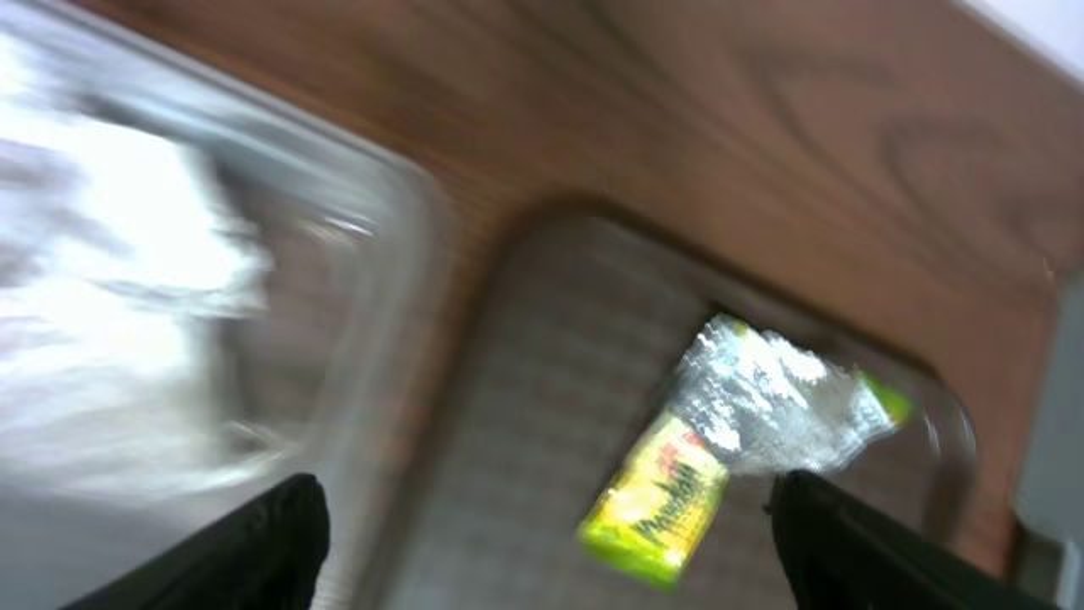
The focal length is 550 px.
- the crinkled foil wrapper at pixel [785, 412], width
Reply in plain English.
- About 7.0 centimetres.
